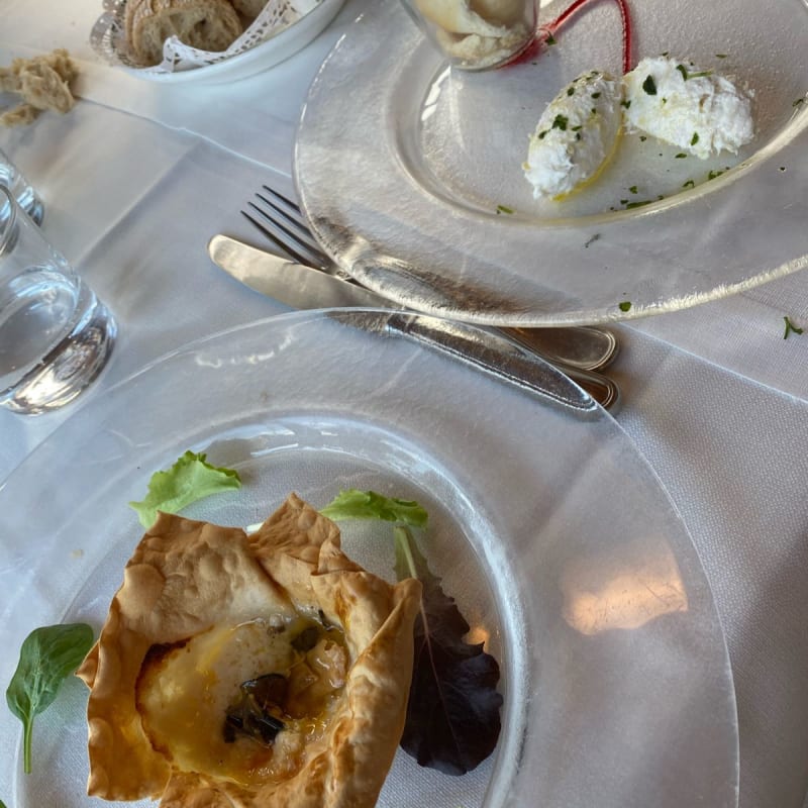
Q1. At what distance from the camera does the melted cheese appear? Measure in cm. Digits only.
A1. 51.6

Q2. From the camera's point of view, is the silver knife or the red-tinged salad leaf located at [439, 652] farther away?
A2. silver knife

Q3. Whats the length of the silver fork
Measure in cm. Digits only.
A3. 19.1

Q4. How much length does the red-tinged salad leaf located at [439, 652] have? Measure in cm. Digits only.
A4. 11.5

Q5. I'm curious how wide the melted cheese is. Measure in cm. Digits only.
A5. 6.3

